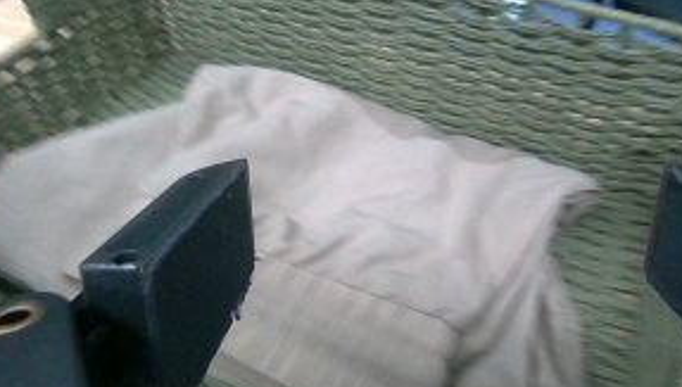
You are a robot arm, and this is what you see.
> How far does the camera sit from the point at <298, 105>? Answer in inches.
12.3 in
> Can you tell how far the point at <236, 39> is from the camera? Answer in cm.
37.6 cm
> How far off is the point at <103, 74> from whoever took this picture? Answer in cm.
37.5 cm
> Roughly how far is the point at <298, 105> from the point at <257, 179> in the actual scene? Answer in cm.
5.2 cm
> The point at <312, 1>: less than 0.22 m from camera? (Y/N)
N
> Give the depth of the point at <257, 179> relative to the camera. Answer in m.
0.296 m
